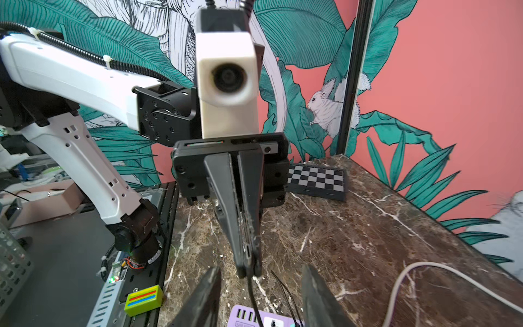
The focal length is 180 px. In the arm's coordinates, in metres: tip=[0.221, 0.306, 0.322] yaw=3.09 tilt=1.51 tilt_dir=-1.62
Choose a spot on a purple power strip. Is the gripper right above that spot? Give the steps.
Purple power strip: at (246, 314)
Going straight down, the gripper lands at: (260, 280)
Error right in the image ≈ -0.033 m
Error up in the image ≈ 0.103 m (as if seen from straight overhead; perspective puts the point's pixel below the landing spot)
Image right, in the arm's axes = (cos(yaw), sin(yaw)) = (cos(3.09), sin(3.09)) = (-0.999, 0.052)
Image up, in the arm's axes = (-sin(yaw), cos(yaw)) = (-0.052, -0.999)
Move = error right × image right + error up × image up = -0.033 × (-0.999, 0.052) + 0.103 × (-0.052, -0.999) = (0.028, -0.105) m
New position = tip + move = (0.221, 0.306) + (0.028, -0.105) = (0.249, 0.201) m
Length of the move = √(0.028² + (-0.105)²) = 0.109 m
Lined up (within 0.02 m)? 0.109 ≥ 0.02, so no
